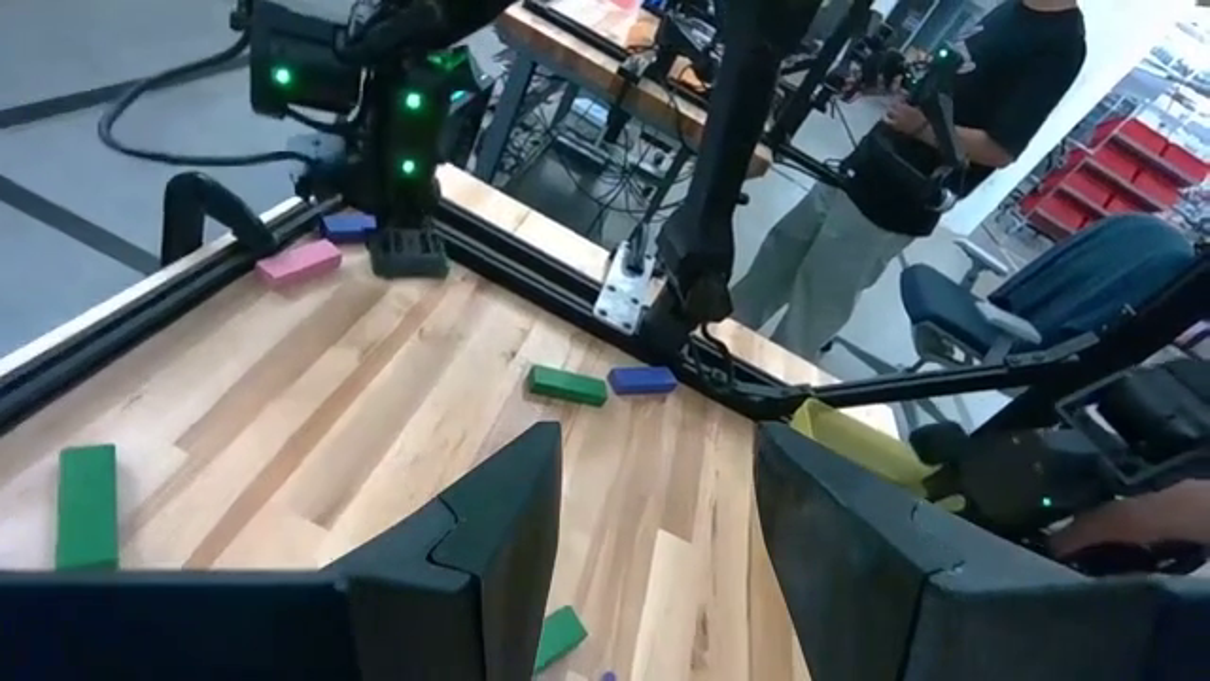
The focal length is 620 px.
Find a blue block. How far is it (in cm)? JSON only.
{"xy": [632, 379], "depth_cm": 62.5}
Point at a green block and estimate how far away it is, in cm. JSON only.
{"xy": [86, 547], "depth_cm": 31.7}
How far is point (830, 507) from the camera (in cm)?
7.7
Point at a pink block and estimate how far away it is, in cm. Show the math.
Position in the image: (309, 261)
Edges: (259, 277), (340, 250)
Apparent size = √((340 − 259)² + (277 − 250)²) = 85 px
True size ≈ 7.5 cm
Distance = focal length × true size ÷ apparent size = 620 × 7.5 ÷ 85 = 54.7 cm
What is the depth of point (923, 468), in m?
0.66
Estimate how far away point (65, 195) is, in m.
1.59
